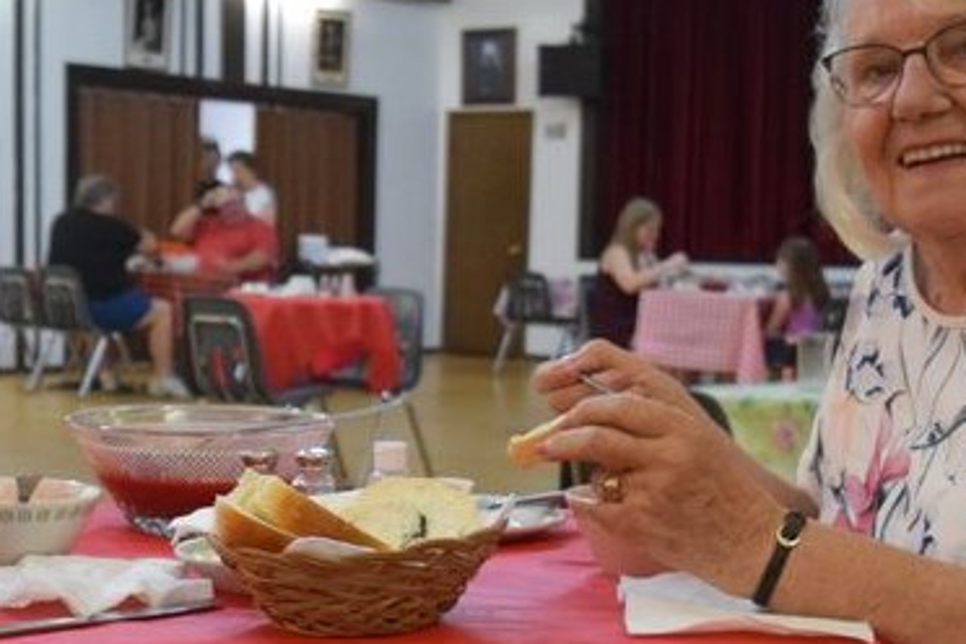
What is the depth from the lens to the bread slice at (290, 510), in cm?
127.9
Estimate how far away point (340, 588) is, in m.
1.25
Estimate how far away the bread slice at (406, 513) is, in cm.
139.1
